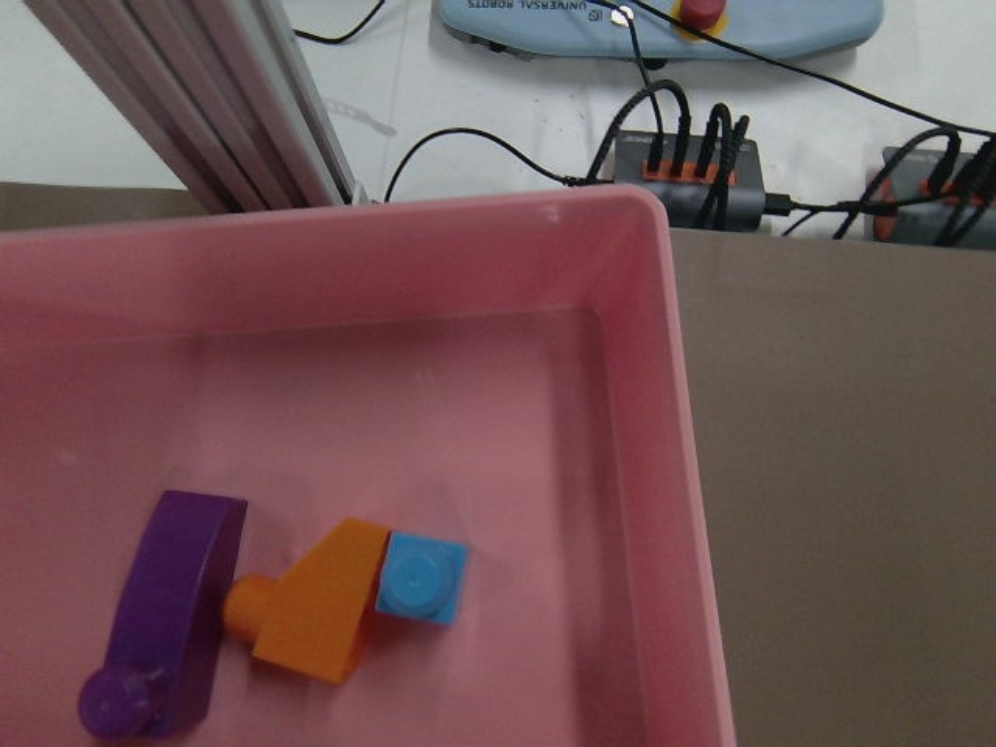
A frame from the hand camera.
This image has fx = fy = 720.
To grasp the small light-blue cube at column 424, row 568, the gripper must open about 3.1 centimeters.
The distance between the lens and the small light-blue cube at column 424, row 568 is 27.8 centimeters.
